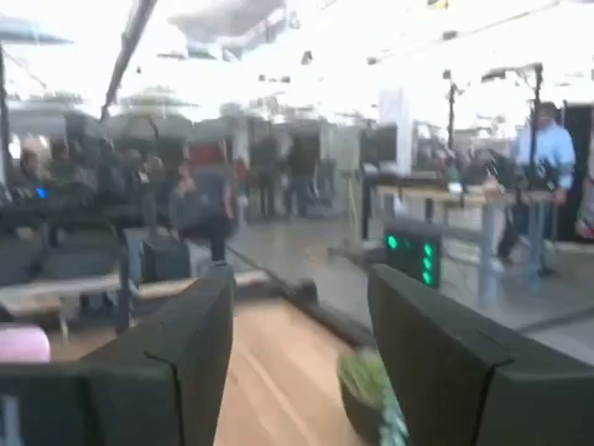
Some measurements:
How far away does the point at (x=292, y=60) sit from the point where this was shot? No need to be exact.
14 feet.
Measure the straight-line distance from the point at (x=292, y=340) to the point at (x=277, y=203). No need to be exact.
13 feet.
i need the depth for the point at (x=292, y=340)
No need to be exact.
2 feet.
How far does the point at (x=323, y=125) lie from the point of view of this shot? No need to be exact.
15 feet.
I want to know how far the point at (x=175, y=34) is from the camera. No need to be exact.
14 feet.
